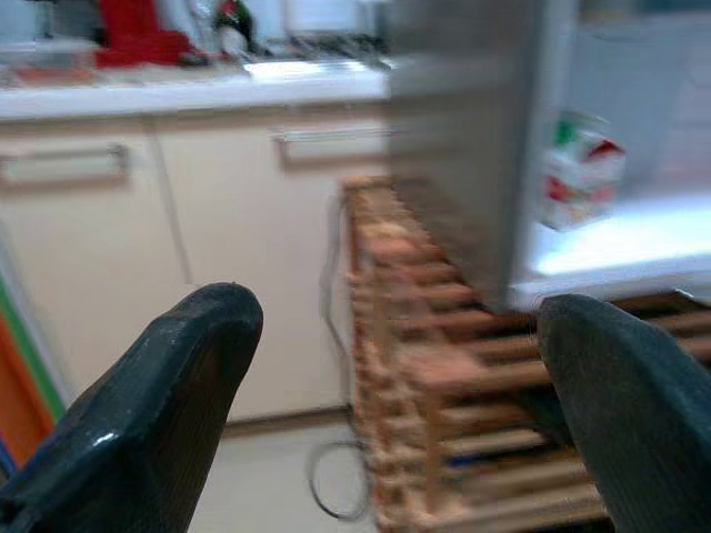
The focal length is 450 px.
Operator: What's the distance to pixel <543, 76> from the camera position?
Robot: ~30.7 centimeters
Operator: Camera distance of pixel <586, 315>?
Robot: ~8.4 centimeters
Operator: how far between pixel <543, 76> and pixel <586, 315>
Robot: ~27.5 centimeters
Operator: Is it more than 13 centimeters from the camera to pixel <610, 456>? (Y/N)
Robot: N
